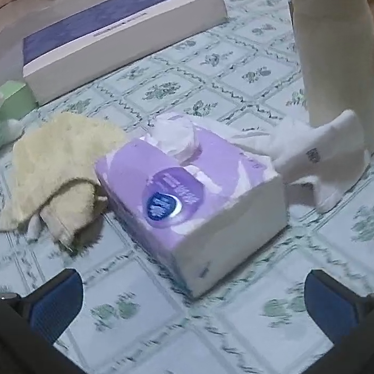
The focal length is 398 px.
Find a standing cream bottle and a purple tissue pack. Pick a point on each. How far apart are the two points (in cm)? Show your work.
Standing cream bottle: at (336, 49), depth ≈ 27.5 cm
Purple tissue pack: at (191, 195), depth ≈ 26.2 cm
Gap in the image plane ≈ 15.3 cm
Depth gap = 27.5 − 26.2 = 1.3 cm
Distance = √(gap in the image plane² + depth gap²) = √(15.3² + 1.3²) = 15.4 cm
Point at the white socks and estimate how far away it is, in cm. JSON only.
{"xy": [317, 161], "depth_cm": 30.2}
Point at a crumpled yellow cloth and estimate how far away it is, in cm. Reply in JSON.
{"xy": [56, 171], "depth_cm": 37.5}
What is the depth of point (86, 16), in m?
0.724
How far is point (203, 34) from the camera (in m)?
0.628
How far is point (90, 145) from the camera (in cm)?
39.3
